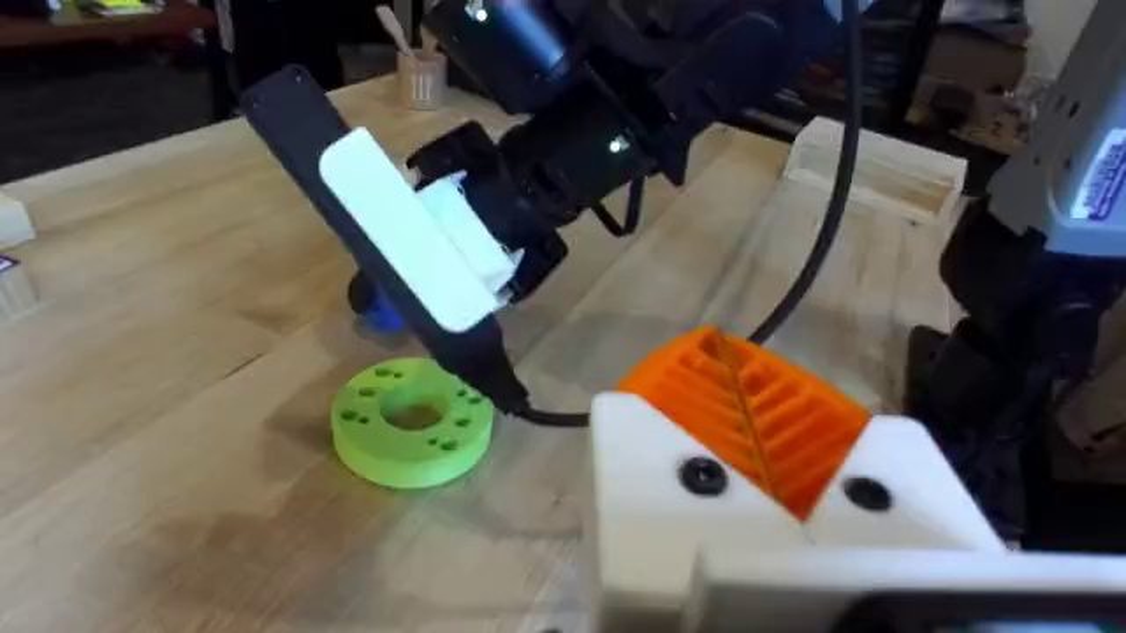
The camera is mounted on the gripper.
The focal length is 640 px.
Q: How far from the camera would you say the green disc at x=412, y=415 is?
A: The range from the camera to the green disc at x=412, y=415 is 38.1 centimetres.
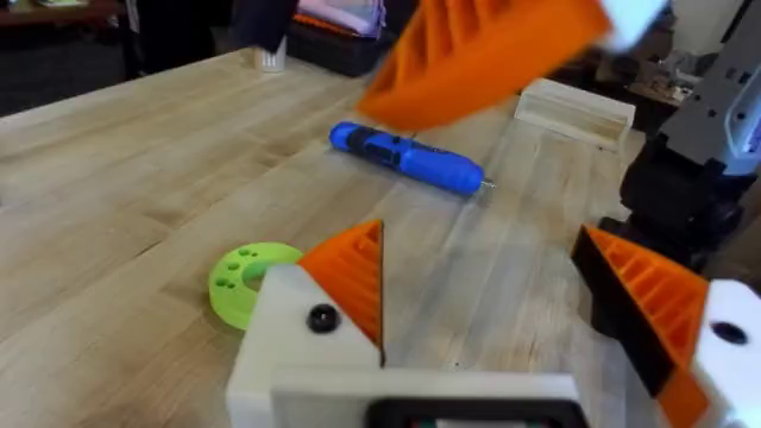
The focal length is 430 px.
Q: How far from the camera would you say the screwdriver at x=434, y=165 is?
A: The range from the camera to the screwdriver at x=434, y=165 is 53.2 centimetres.
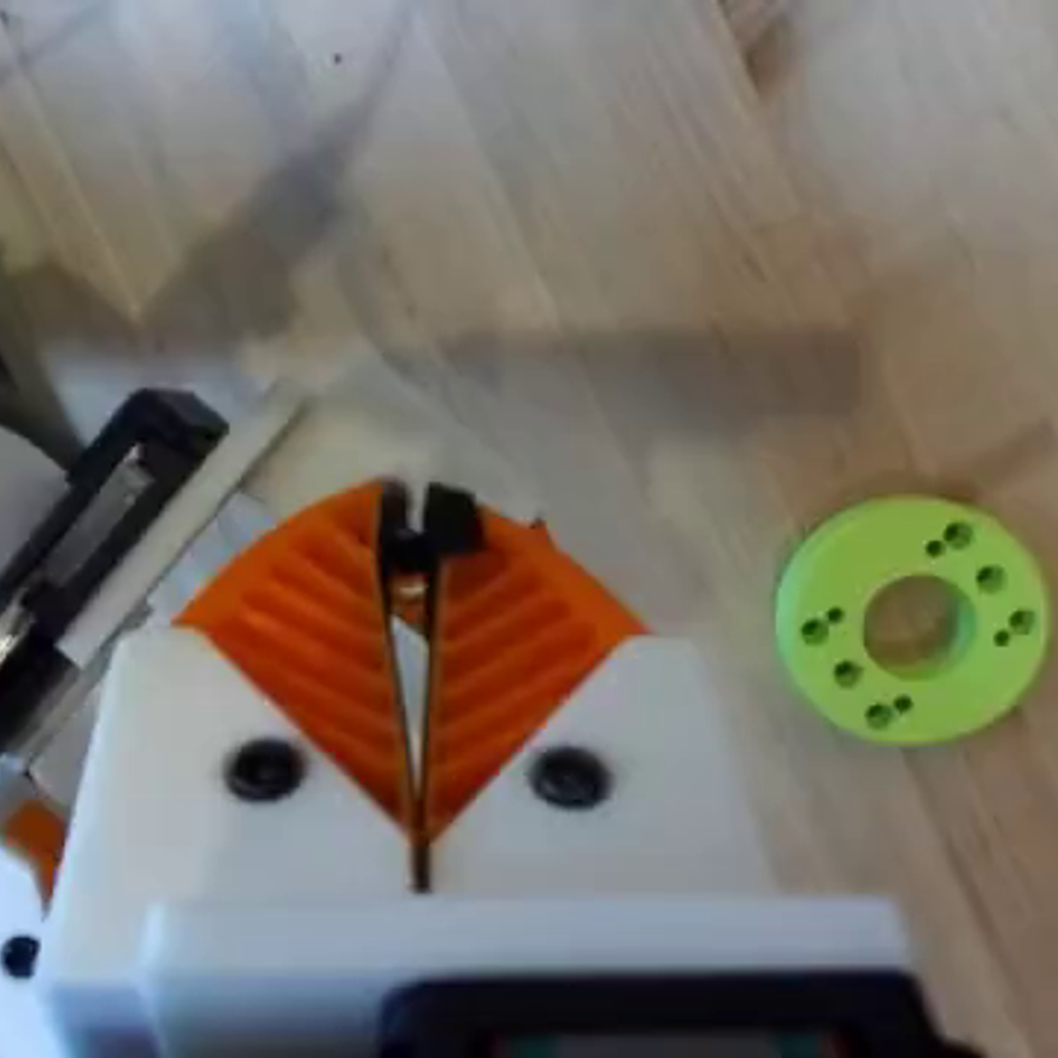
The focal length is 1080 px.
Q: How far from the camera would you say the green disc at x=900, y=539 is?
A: The range from the camera to the green disc at x=900, y=539 is 36.6 centimetres.
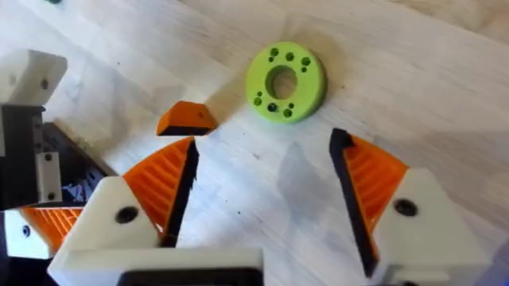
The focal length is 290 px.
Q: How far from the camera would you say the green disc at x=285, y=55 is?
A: The range from the camera to the green disc at x=285, y=55 is 32.5 centimetres.
